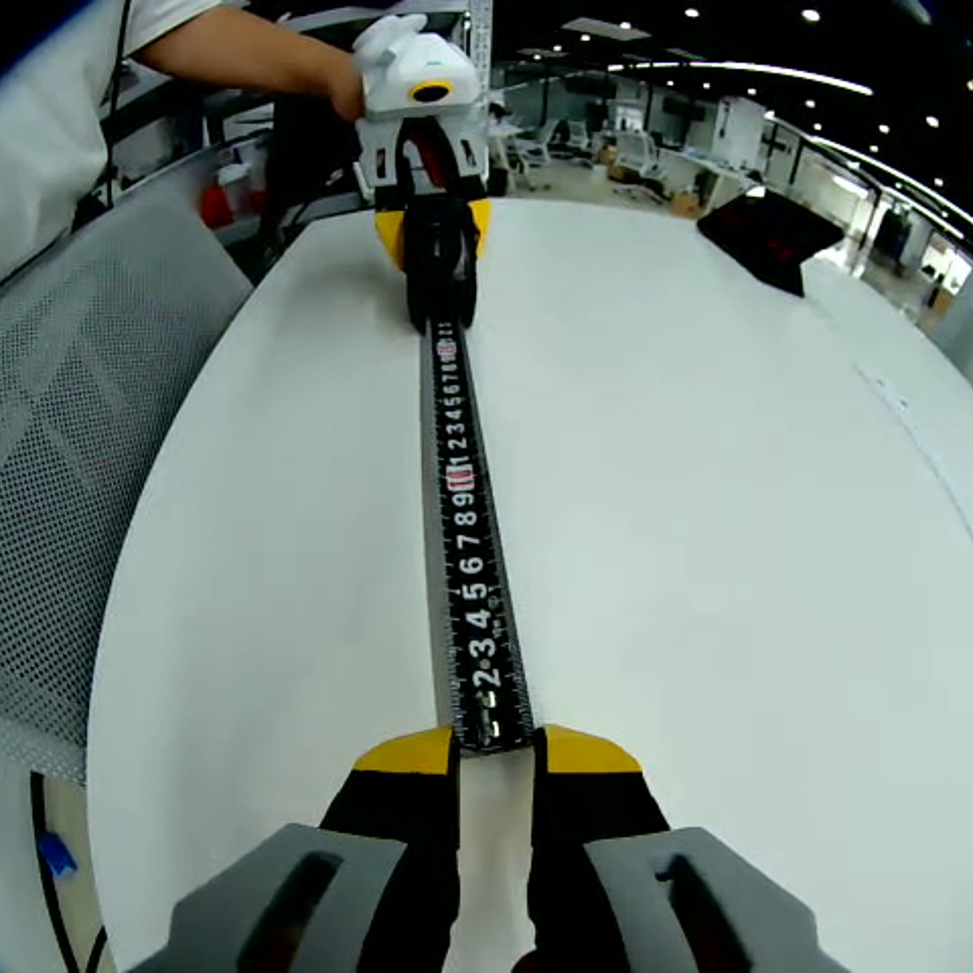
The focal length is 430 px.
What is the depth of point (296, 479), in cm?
18.7
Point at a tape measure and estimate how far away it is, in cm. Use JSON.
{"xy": [473, 613], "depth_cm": 14.3}
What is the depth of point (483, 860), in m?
0.101
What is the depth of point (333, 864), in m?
0.045
